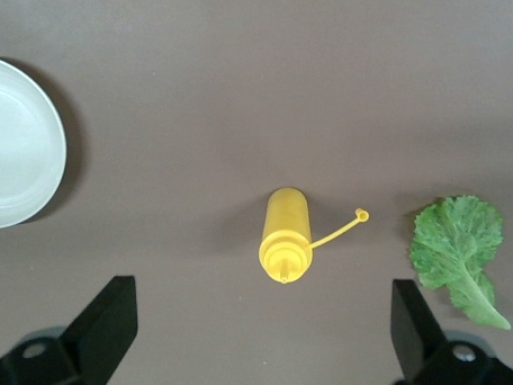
1. Lateral shift needed to align the end effector with the lettuce leaf seen at (458, 253)?
right by 0.21 m
2. how far to the yellow squeeze bottle seen at (284, 234) from the fingertips
0.23 m
3. Forward distance along the gripper's axis, fingertips to the lettuce leaf seen at (458, 253)?
0.33 m
